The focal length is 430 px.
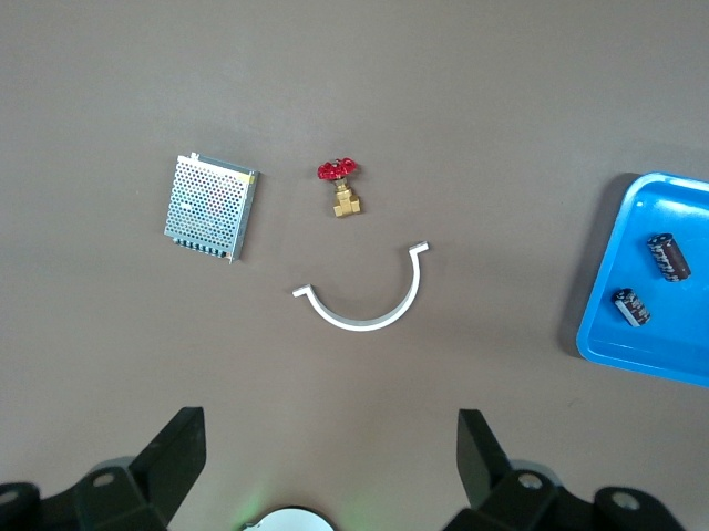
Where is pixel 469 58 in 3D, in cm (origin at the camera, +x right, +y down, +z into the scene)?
(14.3, -27.4, 55.0)

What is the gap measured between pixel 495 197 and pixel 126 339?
585mm

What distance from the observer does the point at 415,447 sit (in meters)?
0.67

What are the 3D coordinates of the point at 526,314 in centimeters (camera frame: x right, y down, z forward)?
(24.2, 6.4, 61.3)

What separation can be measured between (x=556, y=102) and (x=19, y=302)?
830mm

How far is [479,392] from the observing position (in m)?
0.64

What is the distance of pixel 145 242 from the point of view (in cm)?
62.5

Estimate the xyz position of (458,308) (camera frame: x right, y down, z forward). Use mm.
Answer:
(144, 54, 617)

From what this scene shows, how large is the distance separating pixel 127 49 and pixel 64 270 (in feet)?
1.09

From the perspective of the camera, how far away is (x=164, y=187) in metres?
0.61

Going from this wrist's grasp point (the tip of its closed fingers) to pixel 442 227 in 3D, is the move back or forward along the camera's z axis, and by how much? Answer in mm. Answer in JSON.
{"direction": "forward", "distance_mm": 431}

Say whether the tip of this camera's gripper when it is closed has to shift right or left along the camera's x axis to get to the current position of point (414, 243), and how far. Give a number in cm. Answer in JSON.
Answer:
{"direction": "right", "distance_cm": 9.0}

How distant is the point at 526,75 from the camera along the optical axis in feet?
1.81

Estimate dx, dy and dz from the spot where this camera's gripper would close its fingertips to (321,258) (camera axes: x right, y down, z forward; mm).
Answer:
(-41, -79, 450)

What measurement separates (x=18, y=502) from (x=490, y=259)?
1.874 ft

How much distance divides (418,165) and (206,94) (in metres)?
0.30

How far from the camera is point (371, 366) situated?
0.64 meters

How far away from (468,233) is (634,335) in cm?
28.2

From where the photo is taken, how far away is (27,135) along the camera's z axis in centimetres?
60.3

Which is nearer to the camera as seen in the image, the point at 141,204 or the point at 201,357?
the point at 141,204

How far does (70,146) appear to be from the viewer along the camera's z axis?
0.60m

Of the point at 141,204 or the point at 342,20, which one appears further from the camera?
the point at 141,204

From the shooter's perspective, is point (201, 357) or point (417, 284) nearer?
point (417, 284)

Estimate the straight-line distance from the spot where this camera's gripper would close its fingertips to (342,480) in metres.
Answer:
0.59

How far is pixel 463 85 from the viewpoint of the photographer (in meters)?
0.56
